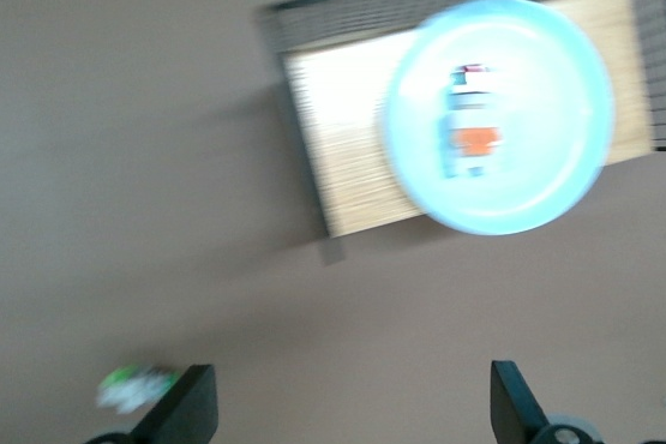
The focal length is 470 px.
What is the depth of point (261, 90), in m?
0.506
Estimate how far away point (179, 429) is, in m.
0.123
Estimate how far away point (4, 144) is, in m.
0.477
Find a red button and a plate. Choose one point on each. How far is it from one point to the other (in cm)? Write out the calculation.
Red button: pixel (467, 137), depth ≈ 36.8 cm
Plate: pixel (552, 108), depth ≈ 38.1 cm
Gap in the image plane ≈ 7.7 cm
Depth gap = 38.1 - 36.8 = 1.3 cm
Total distance = √(gap in the image plane² + depth gap²) = √(7.7² + 1.3²) = 7.8 cm
